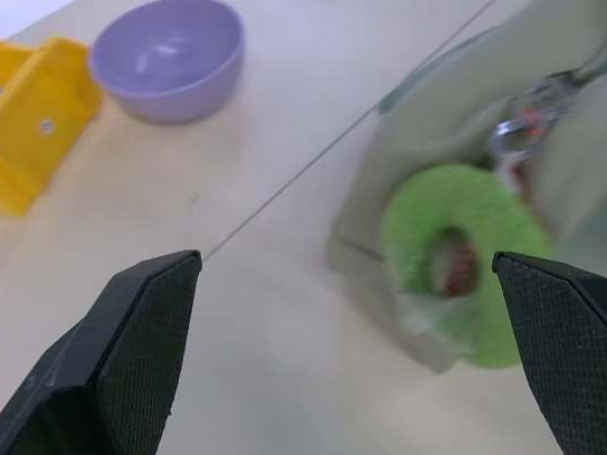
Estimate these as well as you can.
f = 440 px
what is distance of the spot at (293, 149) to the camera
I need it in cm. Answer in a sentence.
The z-distance from the camera to the spot at (293, 149) is 36.5 cm.

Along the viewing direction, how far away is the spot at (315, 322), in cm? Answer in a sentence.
The distance from the camera to the spot at (315, 322) is 28.3 cm.

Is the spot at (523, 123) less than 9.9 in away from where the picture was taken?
Yes

